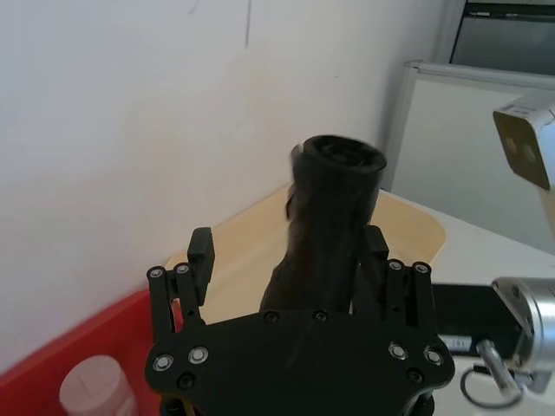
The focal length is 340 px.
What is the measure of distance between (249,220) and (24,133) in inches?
12.40

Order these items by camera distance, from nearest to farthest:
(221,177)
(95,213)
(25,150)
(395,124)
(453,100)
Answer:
1. (25,150)
2. (95,213)
3. (221,177)
4. (453,100)
5. (395,124)

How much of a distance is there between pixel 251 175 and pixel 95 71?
256 mm

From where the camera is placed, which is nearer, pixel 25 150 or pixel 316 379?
pixel 316 379

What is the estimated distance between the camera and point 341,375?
9.6 cm

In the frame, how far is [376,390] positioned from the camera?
3.62 inches

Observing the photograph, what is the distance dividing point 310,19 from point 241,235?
0.318 metres

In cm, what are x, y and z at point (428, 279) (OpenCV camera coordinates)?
(6.4, 3.0, 14.4)

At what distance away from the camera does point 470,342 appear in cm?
20.1

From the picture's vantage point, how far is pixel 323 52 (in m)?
0.504

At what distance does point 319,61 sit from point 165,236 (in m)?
0.333

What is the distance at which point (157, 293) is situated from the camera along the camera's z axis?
0.140 meters

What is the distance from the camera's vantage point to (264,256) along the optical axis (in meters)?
0.569

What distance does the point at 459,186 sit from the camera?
0.731 m

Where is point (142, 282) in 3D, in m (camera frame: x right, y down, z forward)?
(-0.164, 0.090, 0.417)

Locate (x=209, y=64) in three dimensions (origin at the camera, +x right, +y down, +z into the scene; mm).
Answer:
(-71, -154, 361)

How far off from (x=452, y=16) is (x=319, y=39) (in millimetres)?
543

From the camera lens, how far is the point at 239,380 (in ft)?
0.311

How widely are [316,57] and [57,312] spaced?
45.5cm

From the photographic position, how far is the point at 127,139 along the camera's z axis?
1.077 feet

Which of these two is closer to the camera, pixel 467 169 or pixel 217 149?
pixel 217 149

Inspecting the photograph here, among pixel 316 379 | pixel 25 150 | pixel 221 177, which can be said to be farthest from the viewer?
pixel 221 177

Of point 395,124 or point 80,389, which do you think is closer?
point 80,389
